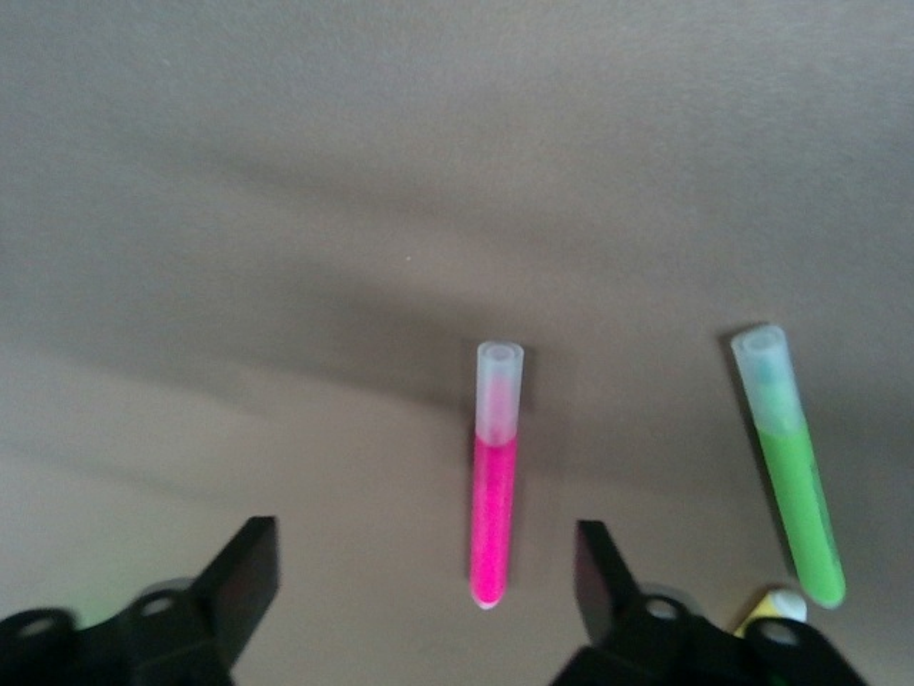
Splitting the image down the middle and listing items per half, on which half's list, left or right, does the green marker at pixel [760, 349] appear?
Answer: right
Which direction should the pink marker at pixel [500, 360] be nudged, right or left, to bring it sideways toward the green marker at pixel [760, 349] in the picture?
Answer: right
